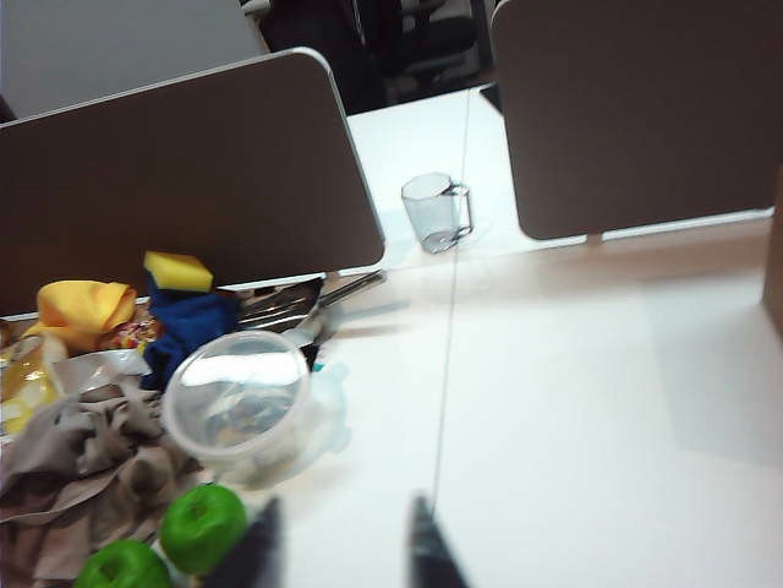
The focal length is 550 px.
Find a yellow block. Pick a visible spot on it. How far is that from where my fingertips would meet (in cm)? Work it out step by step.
Where the fingertips would meet: at (347, 518), depth ≈ 9.5 cm
Yellow block: at (178, 268), depth ≈ 81.9 cm
Ahead = object depth - fingertip depth = 81.9 - 9.5 = 72.4 cm
Right of the fingertips ≈ -32.0 cm
Down from the fingertips ≈ -7.7 cm
Total distance = √(ahead² + right² + down²) = √(72.4² + (-32.0)² + (-7.7)²) = 79.5 cm
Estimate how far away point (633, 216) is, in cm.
75.7
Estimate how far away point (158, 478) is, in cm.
60.9
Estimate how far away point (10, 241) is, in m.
0.890
